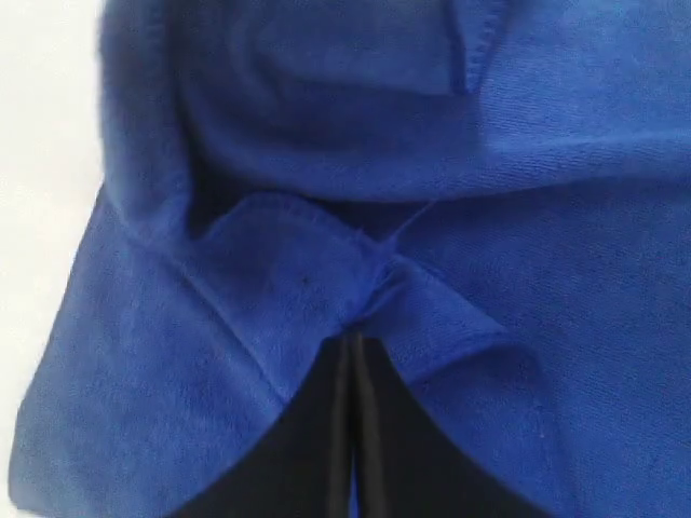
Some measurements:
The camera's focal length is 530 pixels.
Compute the depth of the point at (x=330, y=223) in camera coordinates. Give it in cm. Roughly 19.8cm from the viewpoint.
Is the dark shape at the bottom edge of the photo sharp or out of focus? It is out of focus, with soft, blurry edges.
camera to the point at (x=369, y=180) distance pls
Give it in cm. That's 19.4cm.
Give me the range from the camera to the point at (x=518, y=216). Give it in cm. Around 19.1cm.
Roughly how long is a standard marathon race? About 42.2 kilometres (26.2 miles)
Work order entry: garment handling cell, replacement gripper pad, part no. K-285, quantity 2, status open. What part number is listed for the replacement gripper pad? K-285
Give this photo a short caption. Rumpled blue fabric beneath a dark gripper
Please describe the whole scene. A piece of deep blue fabric with stitched seams lies folded and rumpled, filling most of the view. A pale, plain surface shows along the left side. A dark, blurry pointed gripper reaches in from the bottom edge.
